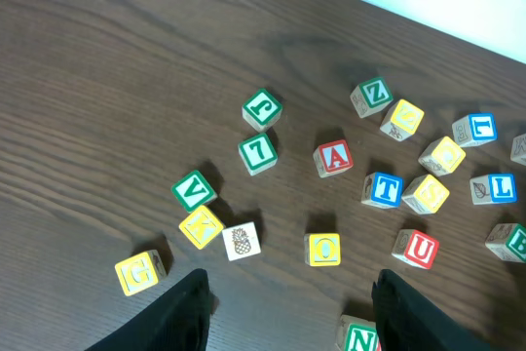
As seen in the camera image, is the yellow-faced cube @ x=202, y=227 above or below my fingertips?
The yellow-faced cube @ x=202, y=227 appears above the fingertips in the camera image.
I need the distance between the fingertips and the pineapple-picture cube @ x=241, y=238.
20.5 cm away.
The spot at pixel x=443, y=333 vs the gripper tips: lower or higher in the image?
The spot at pixel x=443, y=333 is lower in the image.
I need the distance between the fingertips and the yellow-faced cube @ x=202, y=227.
21.2 cm away.
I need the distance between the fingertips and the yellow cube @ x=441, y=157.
29.2 cm away.
